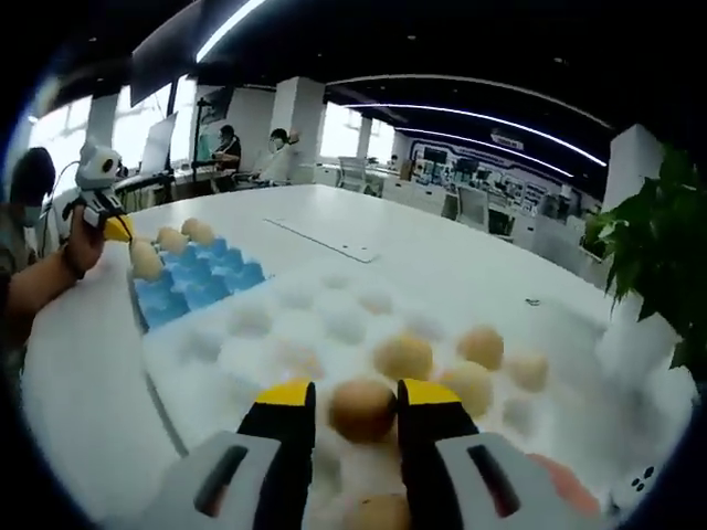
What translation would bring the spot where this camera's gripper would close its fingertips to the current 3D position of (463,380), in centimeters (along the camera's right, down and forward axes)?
(5.8, 1.4, 0.1)

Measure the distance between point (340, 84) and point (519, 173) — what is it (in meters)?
4.751

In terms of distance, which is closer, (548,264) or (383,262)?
(383,262)

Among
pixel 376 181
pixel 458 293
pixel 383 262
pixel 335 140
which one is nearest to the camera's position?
pixel 458 293

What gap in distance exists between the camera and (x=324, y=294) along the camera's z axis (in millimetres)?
221

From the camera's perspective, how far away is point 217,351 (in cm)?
13.6

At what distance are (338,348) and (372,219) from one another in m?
0.510

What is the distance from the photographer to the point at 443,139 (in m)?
5.216

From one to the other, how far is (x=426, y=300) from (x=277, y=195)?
69.2 centimetres

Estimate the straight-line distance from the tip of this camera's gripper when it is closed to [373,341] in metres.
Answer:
0.045

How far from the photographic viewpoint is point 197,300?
0.594ft

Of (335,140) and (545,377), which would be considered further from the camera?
(335,140)

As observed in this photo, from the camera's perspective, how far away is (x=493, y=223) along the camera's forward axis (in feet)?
6.728

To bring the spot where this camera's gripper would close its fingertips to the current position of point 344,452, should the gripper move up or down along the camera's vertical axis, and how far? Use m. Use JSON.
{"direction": "down", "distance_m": 0.035}

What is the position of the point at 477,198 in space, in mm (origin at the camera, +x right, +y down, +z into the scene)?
(1008, -636, 1685)

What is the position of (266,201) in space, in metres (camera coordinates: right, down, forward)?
(-0.291, -0.236, 0.689)

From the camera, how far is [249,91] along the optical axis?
3234mm

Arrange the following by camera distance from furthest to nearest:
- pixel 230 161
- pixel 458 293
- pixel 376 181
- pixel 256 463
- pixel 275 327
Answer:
pixel 376 181 > pixel 230 161 > pixel 458 293 > pixel 275 327 > pixel 256 463

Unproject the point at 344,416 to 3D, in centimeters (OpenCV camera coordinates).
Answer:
(-0.7, 7.6, 10.7)

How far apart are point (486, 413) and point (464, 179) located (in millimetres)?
5580

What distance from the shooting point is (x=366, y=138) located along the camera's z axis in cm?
520.7

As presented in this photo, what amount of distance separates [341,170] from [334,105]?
9.497 ft

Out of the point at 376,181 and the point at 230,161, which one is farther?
the point at 376,181

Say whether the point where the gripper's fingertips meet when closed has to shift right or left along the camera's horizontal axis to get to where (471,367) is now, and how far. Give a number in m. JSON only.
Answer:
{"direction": "right", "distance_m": 0.068}

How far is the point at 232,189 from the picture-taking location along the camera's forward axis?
2.079m

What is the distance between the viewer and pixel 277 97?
11.235 ft

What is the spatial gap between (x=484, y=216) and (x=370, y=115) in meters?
5.151
